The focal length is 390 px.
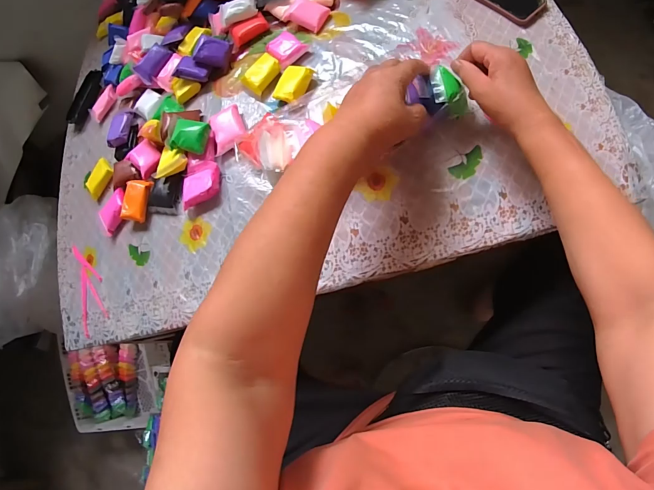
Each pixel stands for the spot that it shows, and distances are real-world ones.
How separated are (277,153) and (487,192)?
245 mm

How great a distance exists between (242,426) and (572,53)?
1.927ft

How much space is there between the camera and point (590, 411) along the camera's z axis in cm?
31.6

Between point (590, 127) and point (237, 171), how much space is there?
473 millimetres

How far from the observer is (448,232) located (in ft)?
1.368

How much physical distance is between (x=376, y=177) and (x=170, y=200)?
29.1 cm

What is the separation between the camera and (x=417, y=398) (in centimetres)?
38.0

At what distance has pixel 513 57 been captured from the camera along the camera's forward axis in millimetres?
318

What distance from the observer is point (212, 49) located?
0.532 metres

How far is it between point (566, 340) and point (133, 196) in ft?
2.036

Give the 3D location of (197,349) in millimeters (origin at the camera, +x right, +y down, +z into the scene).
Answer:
(-88, 67, 240)

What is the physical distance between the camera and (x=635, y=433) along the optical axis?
0.545ft

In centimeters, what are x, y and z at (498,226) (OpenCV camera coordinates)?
(19.1, -2.0, 40.4)

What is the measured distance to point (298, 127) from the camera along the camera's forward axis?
0.433 meters

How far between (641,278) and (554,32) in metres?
0.419

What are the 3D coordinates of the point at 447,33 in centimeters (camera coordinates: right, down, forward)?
(15.5, -30.2, 47.1)

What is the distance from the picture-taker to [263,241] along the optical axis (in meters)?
0.275

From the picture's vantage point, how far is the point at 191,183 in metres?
0.504
